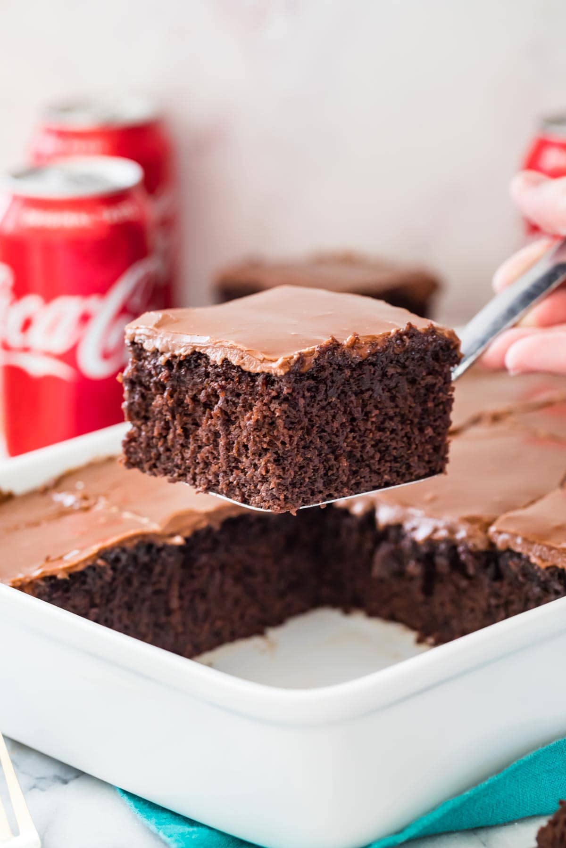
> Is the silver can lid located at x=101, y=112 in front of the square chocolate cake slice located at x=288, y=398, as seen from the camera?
No.
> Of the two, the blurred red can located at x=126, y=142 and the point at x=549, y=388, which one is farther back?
The blurred red can located at x=126, y=142.
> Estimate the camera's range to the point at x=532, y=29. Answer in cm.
67.5 cm.
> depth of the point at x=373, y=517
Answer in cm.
55.9 cm.
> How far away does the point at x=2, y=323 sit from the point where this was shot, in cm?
62.4 cm.
